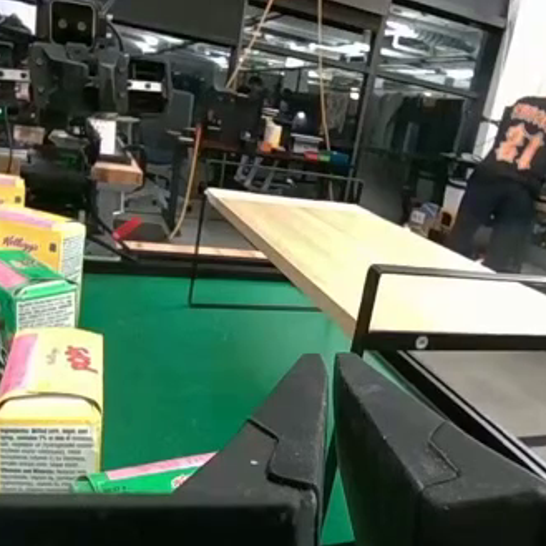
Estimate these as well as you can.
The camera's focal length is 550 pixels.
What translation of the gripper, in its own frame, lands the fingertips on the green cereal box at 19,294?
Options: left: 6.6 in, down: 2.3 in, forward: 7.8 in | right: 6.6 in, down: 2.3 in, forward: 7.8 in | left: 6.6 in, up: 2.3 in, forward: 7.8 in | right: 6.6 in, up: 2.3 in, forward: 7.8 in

left: 6.6 in, down: 2.3 in, forward: 7.8 in

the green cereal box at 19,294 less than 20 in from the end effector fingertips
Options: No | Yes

Yes

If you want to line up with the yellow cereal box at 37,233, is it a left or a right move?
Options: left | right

left

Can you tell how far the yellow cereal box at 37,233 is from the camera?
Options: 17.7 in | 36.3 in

17.7 in

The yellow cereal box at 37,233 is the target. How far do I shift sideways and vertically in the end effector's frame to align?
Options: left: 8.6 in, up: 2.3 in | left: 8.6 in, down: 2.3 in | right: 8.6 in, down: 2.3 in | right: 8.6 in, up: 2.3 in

left: 8.6 in, down: 2.3 in

